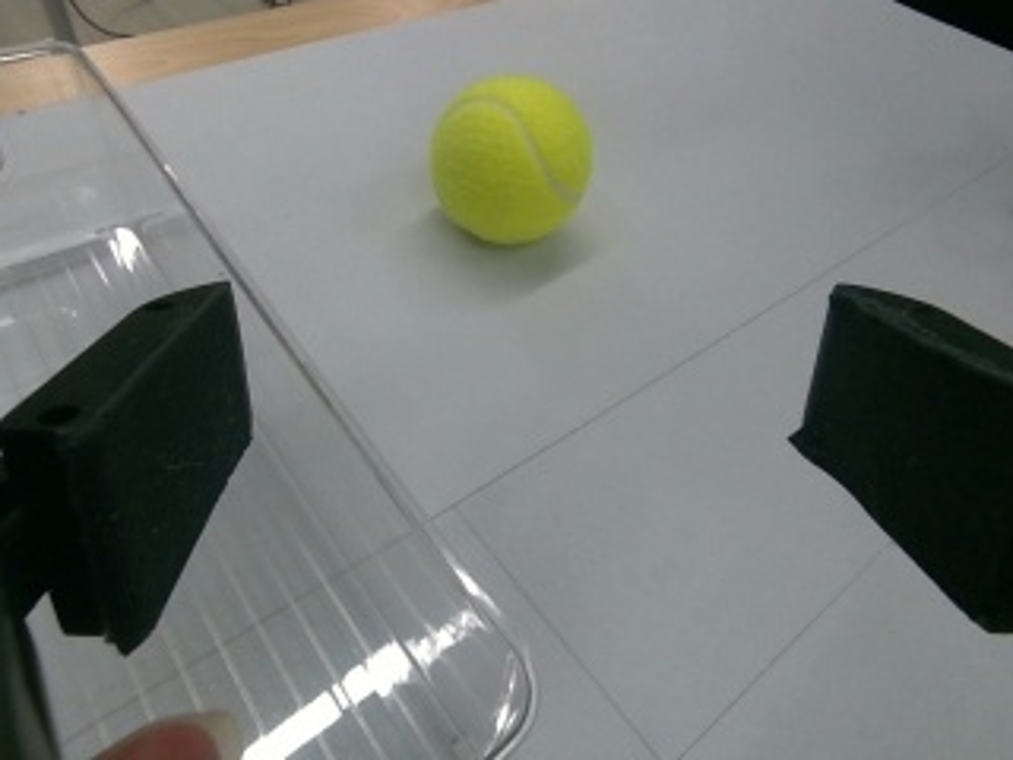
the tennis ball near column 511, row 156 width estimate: 62 mm
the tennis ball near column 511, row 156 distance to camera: 255 mm
